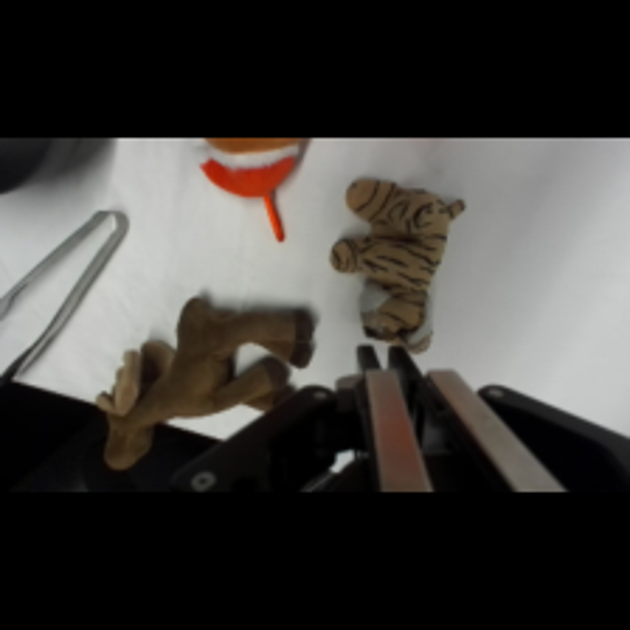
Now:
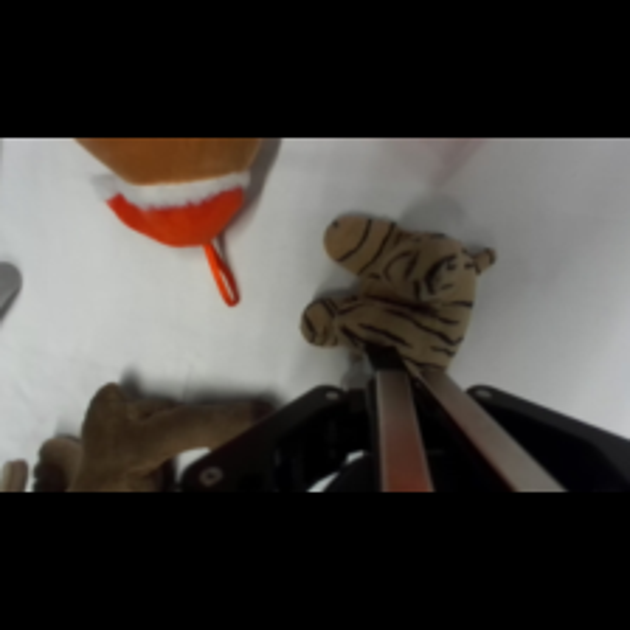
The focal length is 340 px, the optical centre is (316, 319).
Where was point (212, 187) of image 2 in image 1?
[278, 154]
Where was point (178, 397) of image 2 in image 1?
[238, 309]
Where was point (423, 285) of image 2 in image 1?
[412, 222]
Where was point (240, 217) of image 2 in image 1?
[287, 178]
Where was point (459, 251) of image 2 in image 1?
[435, 201]
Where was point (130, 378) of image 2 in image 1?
[205, 295]
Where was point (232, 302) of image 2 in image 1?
[280, 239]
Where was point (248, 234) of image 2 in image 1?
[293, 190]
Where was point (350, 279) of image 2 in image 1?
[364, 224]
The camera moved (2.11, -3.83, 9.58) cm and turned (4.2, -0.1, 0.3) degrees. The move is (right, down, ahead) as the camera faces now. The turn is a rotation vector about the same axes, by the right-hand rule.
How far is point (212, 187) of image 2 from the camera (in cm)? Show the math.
In image 1: (278, 154)
Lens distortion: small
With the camera's turn undone = (278, 154) rotated by (-4.2, 0.1, -0.3) degrees = (279, 184)
Shift in x = 279 − 212 = 67 px
Pixels from centre = 279 − 316 = -37 px
Depth = (focal length × move right − pixels from centre × move ahead) / shift = (340 × 2.11 − (-37) × 9.58) / 67 = (717.4 − (-354.46)) / 67 = 1071.86 / 67 = 16.0 cm
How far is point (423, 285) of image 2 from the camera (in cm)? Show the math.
In image 1: (412, 222)
Lens distortion: small
With the camera's turn undone = (412, 222) rotated by (-4.2, 0.1, -0.3) degrees = (410, 248)
Shift in y = 248 − 285 = -37 px
Pixels from centre = 248 − 319 = -71 px
Depth = (focal length × move down − pixels from centre × move ahead) / shift = (340 × (-3.83) − (-71) × 9.58) / (-37) = (-1302.2 − (-680.18)) / (-37) = -622.02 / (-37) = 16.8 cm
